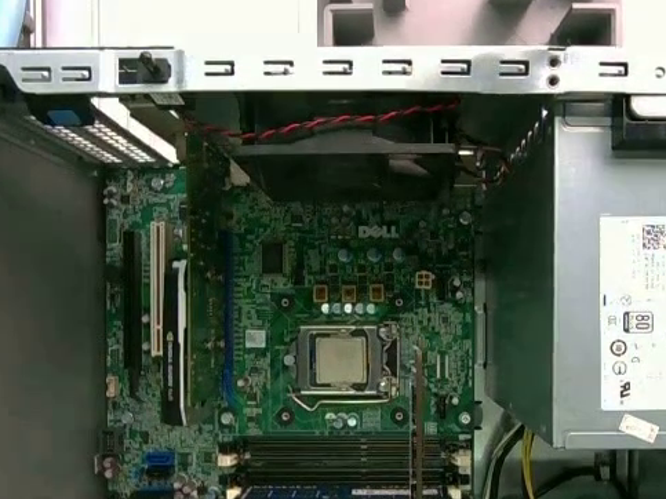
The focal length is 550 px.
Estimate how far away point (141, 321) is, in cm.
35.3
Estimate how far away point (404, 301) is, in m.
0.358
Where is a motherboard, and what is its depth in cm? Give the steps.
Position in the image: (270, 326)
Opposite edges: (108, 335), (474, 343)
Apparent span = sqrt((474 - 108)^2 + (343 - 335)^2) = 366 px
Physical span: about 24.1 cm
Distance from the camera = focal length * physical span / apparent span = 550 * 24.1 / 366 = 36.2 cm
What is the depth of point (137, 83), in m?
0.202
